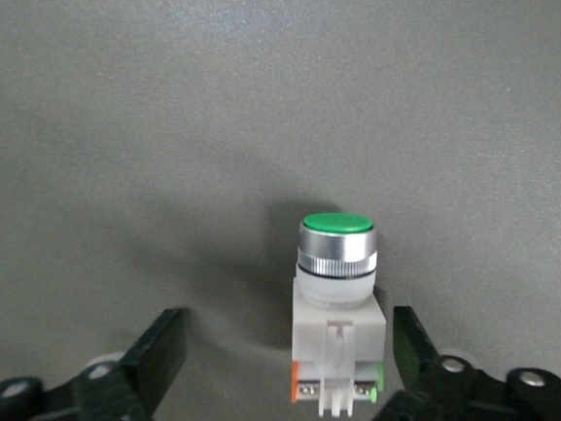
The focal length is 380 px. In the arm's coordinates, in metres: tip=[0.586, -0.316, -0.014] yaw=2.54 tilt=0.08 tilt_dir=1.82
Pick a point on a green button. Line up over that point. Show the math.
Green button: at (332, 222)
Spot straight below the gripper: (290, 334)
Gap right in the picture ≈ 0.016 m
Gap up in the picture ≈ 0.056 m
Picture right, in the arm's axes = (cos(yaw), sin(yaw)) = (cos(2.54), sin(2.54)) = (-0.824, 0.566)
Picture up, in the arm's axes = (-sin(yaw), cos(yaw)) = (-0.566, -0.824)
Move = gap right × picture right + gap up × picture up = 0.016 × (-0.824, 0.566) + 0.056 × (-0.566, -0.824) = (-0.045, -0.037) m
New position = tip + move = (0.586, -0.316) + (-0.045, -0.037) = (0.541, -0.353) m
Distance to move = √((-0.045)² + (-0.037)²) = 0.058 m
Lined up before moving (within 0.02 m)? 0.058 ≥ 0.02, so no
